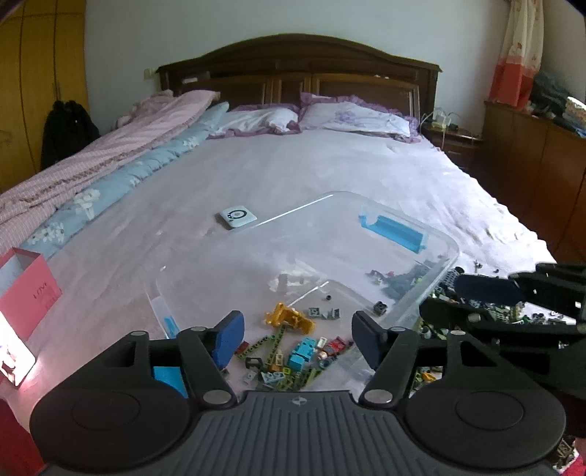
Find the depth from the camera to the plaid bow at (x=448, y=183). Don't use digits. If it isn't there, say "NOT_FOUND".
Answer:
NOT_FOUND
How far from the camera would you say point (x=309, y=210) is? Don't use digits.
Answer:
Sixty-four centimetres
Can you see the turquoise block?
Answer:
Yes
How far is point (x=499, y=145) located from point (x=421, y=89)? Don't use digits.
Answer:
Seventy centimetres
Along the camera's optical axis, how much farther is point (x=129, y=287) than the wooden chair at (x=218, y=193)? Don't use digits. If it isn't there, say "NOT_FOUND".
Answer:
NOT_FOUND
